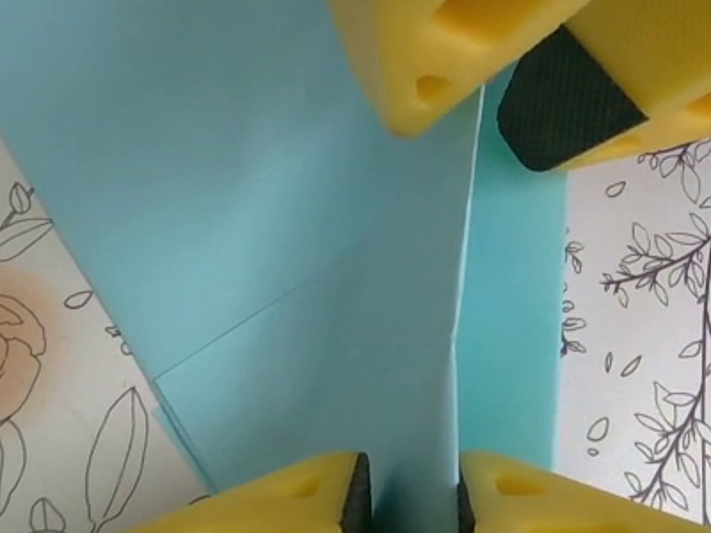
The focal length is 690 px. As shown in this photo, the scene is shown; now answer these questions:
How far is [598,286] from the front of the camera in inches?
5.20

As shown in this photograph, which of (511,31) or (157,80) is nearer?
(511,31)

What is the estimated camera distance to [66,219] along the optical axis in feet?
0.413

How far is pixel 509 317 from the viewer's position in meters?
0.125

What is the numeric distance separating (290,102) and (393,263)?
0.040 m

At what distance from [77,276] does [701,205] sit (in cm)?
12.4

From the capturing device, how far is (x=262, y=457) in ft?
0.371

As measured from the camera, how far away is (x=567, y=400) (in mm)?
123

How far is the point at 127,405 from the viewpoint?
0.116 m

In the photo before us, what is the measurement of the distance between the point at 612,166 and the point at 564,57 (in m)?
0.043

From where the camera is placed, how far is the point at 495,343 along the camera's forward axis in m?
0.123

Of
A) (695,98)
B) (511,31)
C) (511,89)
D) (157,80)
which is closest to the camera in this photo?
(511,31)

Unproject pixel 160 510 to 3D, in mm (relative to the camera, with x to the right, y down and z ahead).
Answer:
(-30, 38, 110)

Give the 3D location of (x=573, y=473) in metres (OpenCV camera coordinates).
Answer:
(0.037, 0.036, 0.119)

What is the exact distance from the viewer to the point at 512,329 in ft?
0.407

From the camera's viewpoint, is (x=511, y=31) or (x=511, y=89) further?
(x=511, y=89)

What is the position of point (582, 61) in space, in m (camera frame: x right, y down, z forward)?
(0.036, -0.032, 0.105)

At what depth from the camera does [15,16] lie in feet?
0.459

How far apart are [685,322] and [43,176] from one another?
124 mm

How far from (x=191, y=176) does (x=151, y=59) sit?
2.8cm

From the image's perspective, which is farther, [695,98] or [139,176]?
[139,176]

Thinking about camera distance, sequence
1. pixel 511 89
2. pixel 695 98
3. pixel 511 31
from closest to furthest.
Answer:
pixel 511 31
pixel 695 98
pixel 511 89
